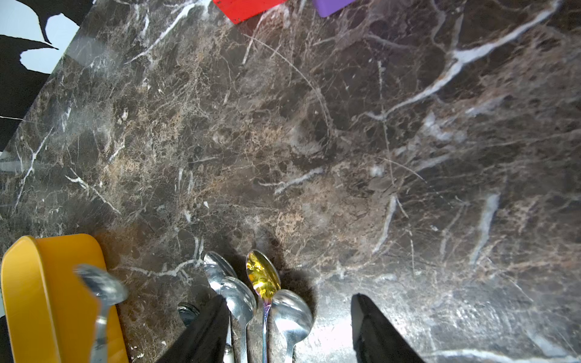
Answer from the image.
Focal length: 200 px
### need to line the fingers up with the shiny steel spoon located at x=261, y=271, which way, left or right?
left

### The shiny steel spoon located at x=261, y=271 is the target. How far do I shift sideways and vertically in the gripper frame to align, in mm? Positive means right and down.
-23, 46

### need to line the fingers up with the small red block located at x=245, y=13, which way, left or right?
left

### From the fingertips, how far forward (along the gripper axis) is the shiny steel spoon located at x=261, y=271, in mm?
59

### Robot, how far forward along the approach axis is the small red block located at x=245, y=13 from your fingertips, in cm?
16.3

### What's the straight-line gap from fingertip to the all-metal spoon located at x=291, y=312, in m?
0.077

